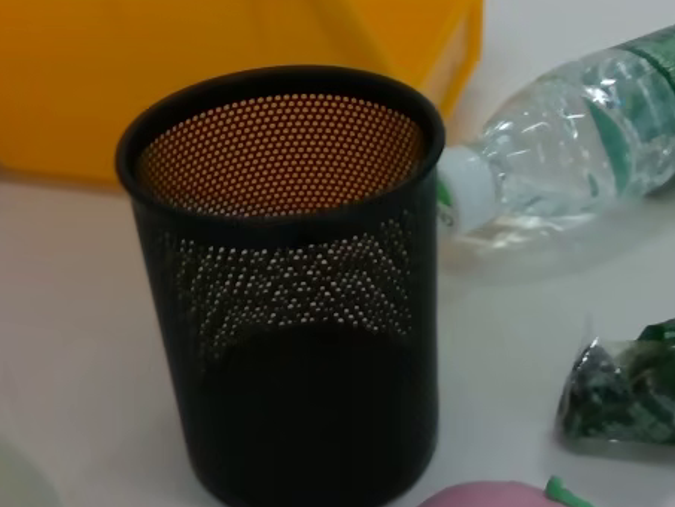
### Along the viewing direction, how far away is the spot at (x=206, y=6) in inches?
About 13.1 inches

### Estimate depth: the spot at (x=67, y=61). I need it in inches.
About 14.6 inches

### Depth to the spot at (x=274, y=494), please. I need it in inches.
About 10.0 inches

### Please report the distance between the lens and the spot at (x=447, y=249). I need it in inches.
About 14.2 inches

### Please give distance of the spot at (x=206, y=6) from the spot at (x=67, y=61). I need it in inches.
About 2.9 inches

### Looking from the camera, how much further away is the spot at (x=526, y=337) than the spot at (x=416, y=273) in inches?
About 3.3 inches

